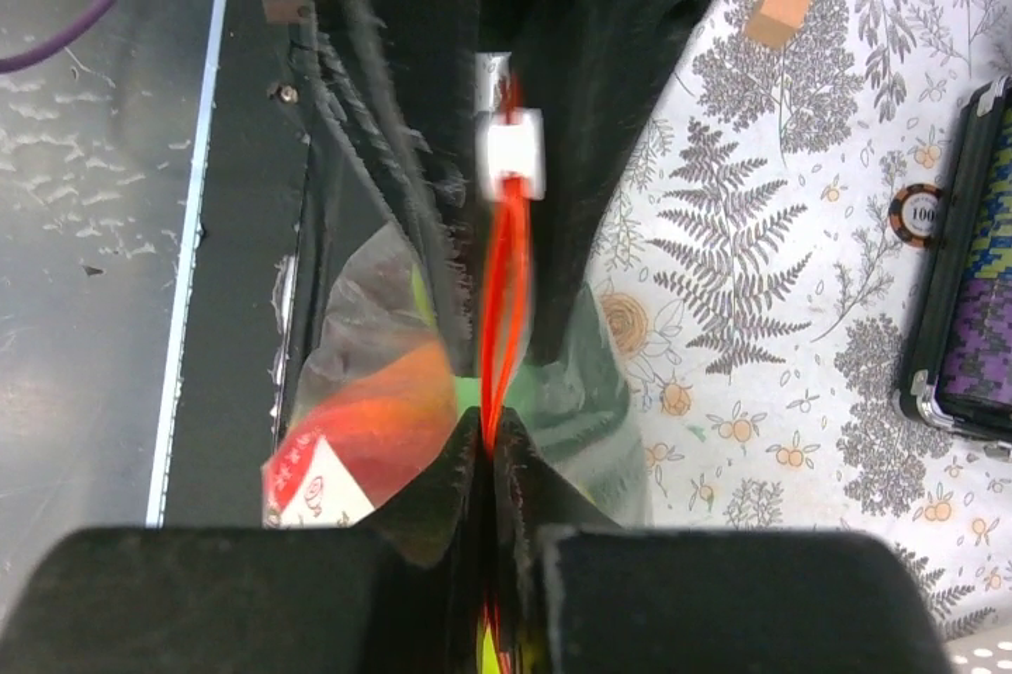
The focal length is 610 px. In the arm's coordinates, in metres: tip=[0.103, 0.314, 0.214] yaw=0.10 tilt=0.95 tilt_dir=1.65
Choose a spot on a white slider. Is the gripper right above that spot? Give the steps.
White slider: at (509, 149)
Where the gripper would land: (485, 402)
Error right in the picture ≈ 0.002 m
Error up in the picture ≈ 0.050 m
Picture right, in the arm's axes = (cos(yaw), sin(yaw)) = (cos(0.10), sin(0.10)) = (0.995, 0.100)
Picture up, in the arm's axes = (-sin(yaw), cos(yaw)) = (-0.100, 0.995)
Move = error right × picture right + error up × picture up = 0.002 × (0.995, 0.100) + 0.050 × (-0.100, 0.995) = (-0.003, 0.050) m
Target = tip + move = (0.103, 0.314) + (-0.003, 0.050) = (0.100, 0.364) m
Distance to move = √((-0.003)² + 0.050²) = 0.050 m
Lined up (within 0.02 m)? 0.050 ≥ 0.02, so no
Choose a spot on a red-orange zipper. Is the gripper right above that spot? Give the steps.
Red-orange zipper: at (503, 302)
Where the gripper would land: (485, 402)
Error right in the picture ≈ 0.002 m
Error up in the picture ≈ 0.025 m
Picture right, in the arm's axes = (cos(yaw), sin(yaw)) = (cos(0.10), sin(0.10)) = (0.995, 0.100)
Picture up, in the arm's axes = (-sin(yaw), cos(yaw)) = (-0.100, 0.995)
Move = error right × picture right + error up × picture up = 0.002 × (0.995, 0.100) + 0.025 × (-0.100, 0.995) = (-0.001, 0.025) m
Target = tip + move = (0.103, 0.314) + (-0.001, 0.025) = (0.102, 0.339) m
Distance to move = √((-0.001)² + 0.025²) = 0.025 m
Lined up (within 0.02 m)? 0.025 ≥ 0.02, so no
